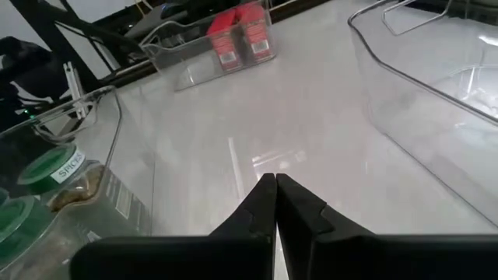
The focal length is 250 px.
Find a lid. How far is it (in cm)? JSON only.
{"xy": [56, 166], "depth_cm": 17.0}
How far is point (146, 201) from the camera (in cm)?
29.4
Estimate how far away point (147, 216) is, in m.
0.261
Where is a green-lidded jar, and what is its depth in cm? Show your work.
Pixel: (83, 193)
Opposite edges: (73, 218), (109, 170)
Apparent size = sqrt((109 - 73)^2 + (218 - 170)^2) = 60 px
True size ≈ 4.3 cm
Distance from the camera = focal length * true size / apparent size = 250 * 4.3 / 60 = 17.9 cm
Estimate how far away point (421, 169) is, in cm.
21.1
